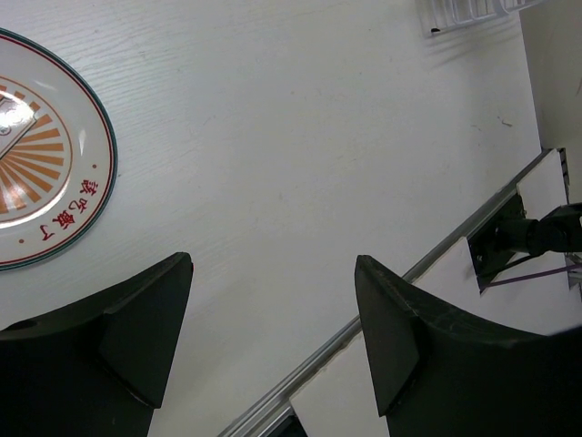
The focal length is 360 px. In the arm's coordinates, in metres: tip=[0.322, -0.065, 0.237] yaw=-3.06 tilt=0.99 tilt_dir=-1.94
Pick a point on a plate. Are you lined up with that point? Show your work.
Plate: pixel (57, 138)
Spot straight below the gripper: (150, 233)
Error right in the image ≈ -0.075 m
Error up in the image ≈ 0.080 m
Image right, in the arm's axes = (cos(yaw), sin(yaw)) = (cos(-3.06), sin(-3.06)) = (-0.997, -0.082)
Image up, in the arm's axes = (-sin(yaw), cos(yaw)) = (0.082, -0.997)
Move = error right × image right + error up × image up = -0.075 × (-0.997, -0.082) + 0.080 × (0.082, -0.997) = (0.081, -0.074) m
New position = tip + move = (0.322, -0.065) + (0.081, -0.074) = (0.403, -0.139) m
Length of the move = √(0.081² + (-0.074)²) = 0.110 m
Lined up (within 0.02 m)? 0.110 ≥ 0.02, so no
